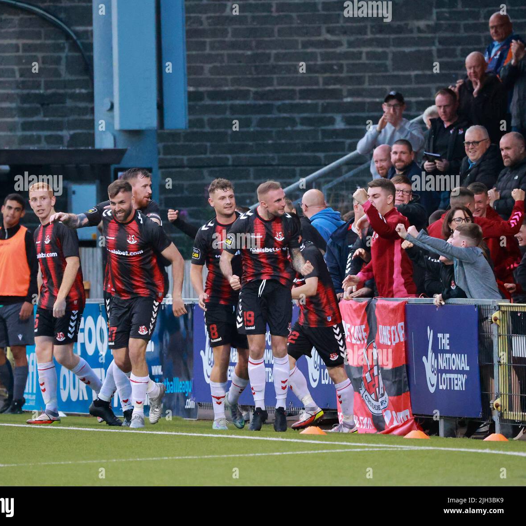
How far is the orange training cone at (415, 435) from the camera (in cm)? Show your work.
Edges: (403, 436), (429, 436)
Actual span ~ 19.4 cm
Span in the image = 429 - 403 = 26 px
Focal length ~ 1160 px
Depth = focal length * actual span / span in the image = 1160 * 19.4 / 26 = 865.5 cm
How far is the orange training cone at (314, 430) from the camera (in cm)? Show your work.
Edges: (300, 432), (325, 433)
Actual span ~ 20.1 cm
Span in the image = sqrt((325 - 300)**2 + (433 - 432)**2) = 25 px
Depth = focal length * actual span / span in the image = 1160 * 20.1 / 25 = 932.6 cm
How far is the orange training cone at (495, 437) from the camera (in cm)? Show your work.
Edges: (483, 439), (508, 440)
Actual span ~ 17.9 cm
Span in the image = sqrt((508 - 483)**2 + (440 - 439)**2) = 25 px
Depth = focal length * actual span / span in the image = 1160 * 17.9 / 25 = 830.6 cm
